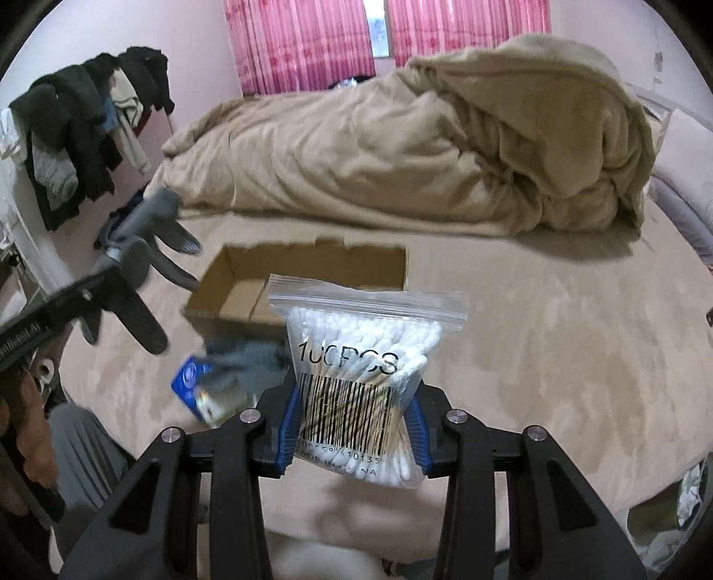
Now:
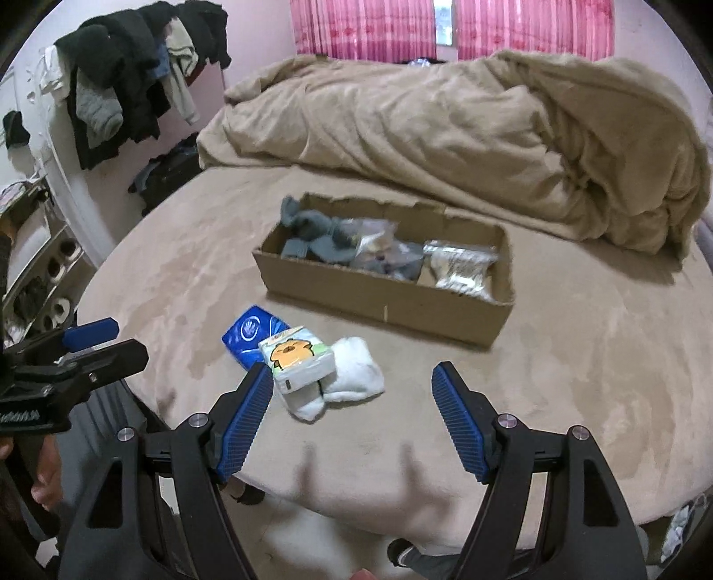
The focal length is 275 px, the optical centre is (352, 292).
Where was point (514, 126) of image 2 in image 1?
[419, 137]
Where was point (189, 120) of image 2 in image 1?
[141, 170]
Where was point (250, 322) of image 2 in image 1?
[189, 370]
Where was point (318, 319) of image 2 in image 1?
hidden
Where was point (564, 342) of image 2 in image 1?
[488, 348]
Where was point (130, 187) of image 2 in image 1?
[95, 243]
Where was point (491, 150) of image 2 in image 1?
[397, 167]
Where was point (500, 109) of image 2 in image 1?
[405, 123]
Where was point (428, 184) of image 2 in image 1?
[343, 212]
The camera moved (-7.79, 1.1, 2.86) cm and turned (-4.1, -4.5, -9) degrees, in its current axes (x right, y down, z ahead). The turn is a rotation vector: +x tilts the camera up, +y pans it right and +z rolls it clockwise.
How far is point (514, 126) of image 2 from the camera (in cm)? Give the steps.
Same point in image 1: (419, 137)
Lens distortion: too large to triangulate
Depth by eye ≈ 30.1 cm
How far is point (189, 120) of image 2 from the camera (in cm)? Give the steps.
Same point in image 1: (141, 170)
Lens distortion: too large to triangulate
Depth by eye ≈ 112.6 cm
